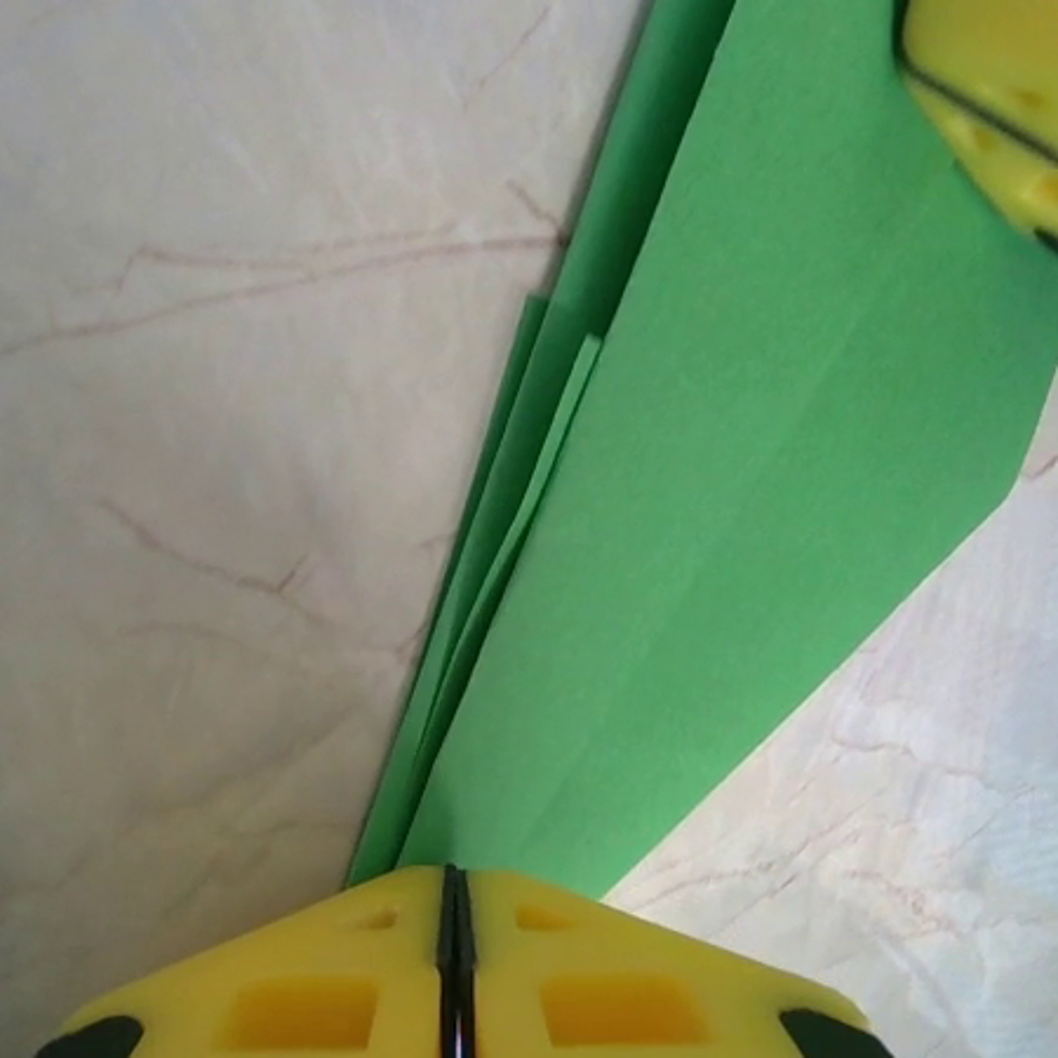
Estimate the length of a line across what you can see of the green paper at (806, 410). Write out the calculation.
Actual size ≈ 9.7 cm
Endpoints: (624, 870), (923, 118)
Size in the image = √((923 - 624)² + (870 - 118)²) = 809 px
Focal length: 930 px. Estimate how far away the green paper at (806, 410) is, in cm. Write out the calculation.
Distance from the camera = focal length × actual size / size in the image = 930 × 9.7 / 809 = 11.2 cm
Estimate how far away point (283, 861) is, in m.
0.084
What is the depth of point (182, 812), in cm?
7.6
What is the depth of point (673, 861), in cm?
12.5
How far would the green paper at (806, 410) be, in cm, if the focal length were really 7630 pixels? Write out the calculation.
Distance from the camera = focal length × actual size / size in the image = 7630 × 9.7 / 809 = 91.5 cm
